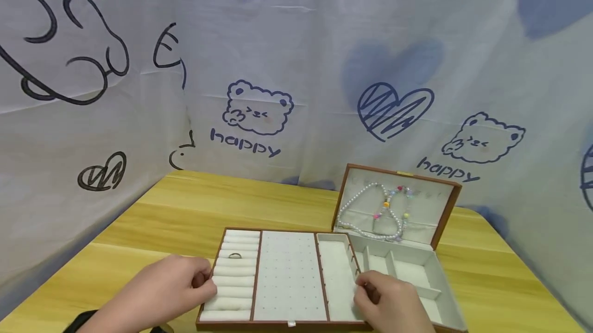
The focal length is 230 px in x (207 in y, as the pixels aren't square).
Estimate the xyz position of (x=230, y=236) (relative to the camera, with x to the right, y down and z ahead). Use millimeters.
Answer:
(-110, 124, 376)

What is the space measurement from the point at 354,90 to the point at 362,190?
26.4 centimetres

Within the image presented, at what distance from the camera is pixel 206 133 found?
2.203 ft

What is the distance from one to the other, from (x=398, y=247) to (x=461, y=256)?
0.18m

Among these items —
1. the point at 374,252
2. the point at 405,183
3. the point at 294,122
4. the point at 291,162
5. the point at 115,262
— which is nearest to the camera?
the point at 115,262

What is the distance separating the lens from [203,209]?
60.0cm

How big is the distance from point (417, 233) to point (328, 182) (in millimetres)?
300

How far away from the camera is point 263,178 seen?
75.7cm

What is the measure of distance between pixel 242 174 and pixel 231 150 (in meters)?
0.10

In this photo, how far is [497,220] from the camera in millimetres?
713

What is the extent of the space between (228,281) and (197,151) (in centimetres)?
51.4

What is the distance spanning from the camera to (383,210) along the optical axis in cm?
51.0

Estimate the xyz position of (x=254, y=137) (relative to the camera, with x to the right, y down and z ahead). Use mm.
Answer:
(-126, -95, 670)

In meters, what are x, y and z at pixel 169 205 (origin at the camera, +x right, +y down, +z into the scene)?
(-0.331, 0.111, 0.599)

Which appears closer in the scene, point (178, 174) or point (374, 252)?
point (374, 252)

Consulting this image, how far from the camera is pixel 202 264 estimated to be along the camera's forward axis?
0.951 feet

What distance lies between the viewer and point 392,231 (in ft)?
1.74

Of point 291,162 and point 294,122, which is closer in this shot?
point 294,122

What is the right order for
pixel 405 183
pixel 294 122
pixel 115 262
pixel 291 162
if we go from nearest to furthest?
pixel 115 262
pixel 405 183
pixel 294 122
pixel 291 162

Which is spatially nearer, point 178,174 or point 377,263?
point 377,263

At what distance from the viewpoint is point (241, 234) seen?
0.38 meters

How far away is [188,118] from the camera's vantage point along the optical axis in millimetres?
645

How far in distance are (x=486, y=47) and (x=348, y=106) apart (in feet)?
1.02
